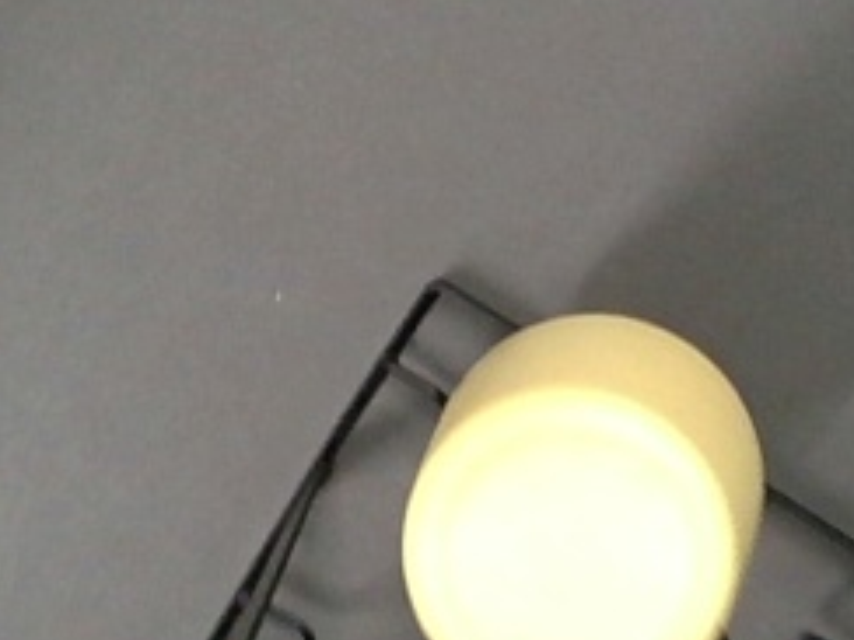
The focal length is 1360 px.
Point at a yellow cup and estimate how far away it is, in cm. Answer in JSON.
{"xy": [586, 501], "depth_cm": 22.2}
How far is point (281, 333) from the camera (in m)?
0.37
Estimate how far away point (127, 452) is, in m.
0.38
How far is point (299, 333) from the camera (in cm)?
37.3
